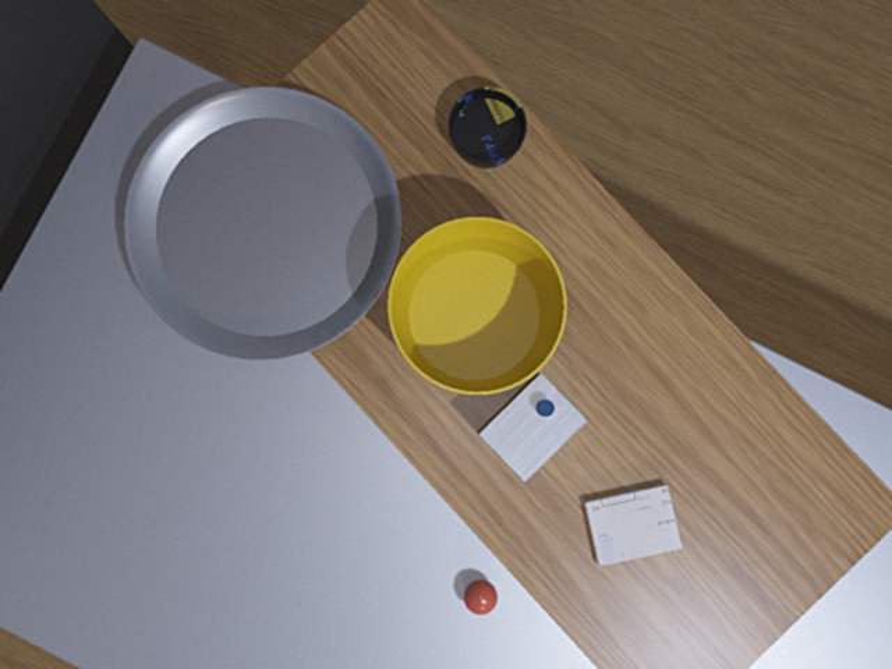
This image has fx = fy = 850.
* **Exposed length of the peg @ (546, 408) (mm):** 12 mm
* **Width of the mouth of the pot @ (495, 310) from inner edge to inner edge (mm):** 133 mm
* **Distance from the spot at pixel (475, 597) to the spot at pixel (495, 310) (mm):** 237 mm
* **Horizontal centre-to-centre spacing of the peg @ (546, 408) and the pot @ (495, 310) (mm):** 96 mm
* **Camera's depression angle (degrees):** 86 deg
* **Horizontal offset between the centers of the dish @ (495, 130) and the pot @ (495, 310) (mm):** 160 mm
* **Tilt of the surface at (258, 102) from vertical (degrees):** 56 deg
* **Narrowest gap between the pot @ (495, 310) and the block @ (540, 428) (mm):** 6 mm
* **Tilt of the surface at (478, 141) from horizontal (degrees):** 0 deg
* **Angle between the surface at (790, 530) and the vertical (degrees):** 90 deg
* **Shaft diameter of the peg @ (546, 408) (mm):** 14 mm
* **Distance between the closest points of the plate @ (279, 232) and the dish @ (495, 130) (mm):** 56 mm
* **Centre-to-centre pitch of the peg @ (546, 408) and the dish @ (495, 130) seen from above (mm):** 242 mm
